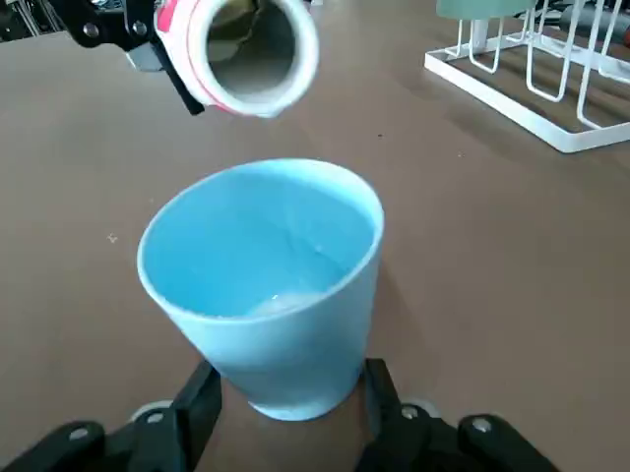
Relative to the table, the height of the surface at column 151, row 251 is 3.2in.
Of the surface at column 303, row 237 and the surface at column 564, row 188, the surface at column 303, row 237 is higher.
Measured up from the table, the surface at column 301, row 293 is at 0.7in.
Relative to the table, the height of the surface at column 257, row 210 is 2.6in.
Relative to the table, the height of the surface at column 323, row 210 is 2.6in.
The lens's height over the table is 6.1in.
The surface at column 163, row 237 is 3.1in above the table.
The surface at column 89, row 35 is 4.5in above the table.
